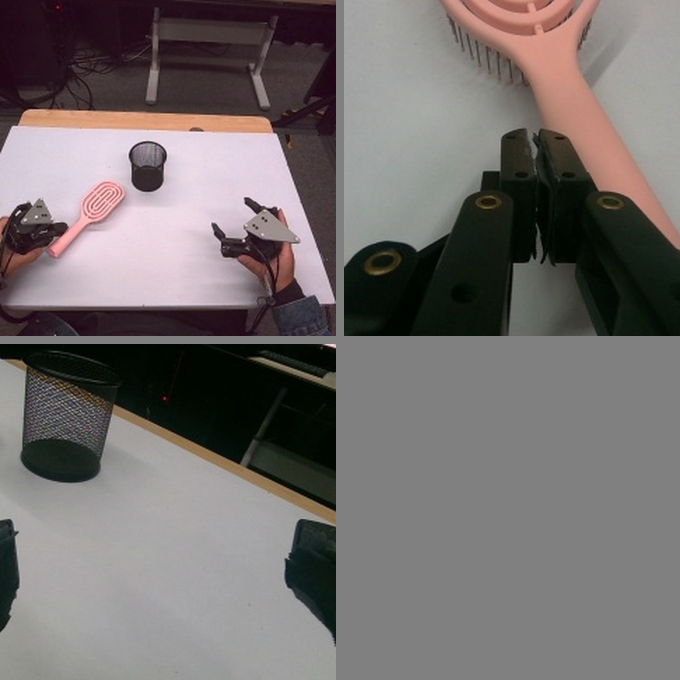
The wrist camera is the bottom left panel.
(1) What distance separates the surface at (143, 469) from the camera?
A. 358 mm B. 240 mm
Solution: A
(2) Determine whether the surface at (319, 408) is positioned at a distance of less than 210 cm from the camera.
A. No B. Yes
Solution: B
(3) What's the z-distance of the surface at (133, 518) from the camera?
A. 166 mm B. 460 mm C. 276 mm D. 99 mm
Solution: C
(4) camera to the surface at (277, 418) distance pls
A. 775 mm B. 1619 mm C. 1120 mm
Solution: B
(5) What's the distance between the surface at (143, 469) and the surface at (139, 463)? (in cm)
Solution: 1.3 cm
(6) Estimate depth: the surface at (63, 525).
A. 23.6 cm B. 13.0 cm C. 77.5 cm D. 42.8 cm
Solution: A
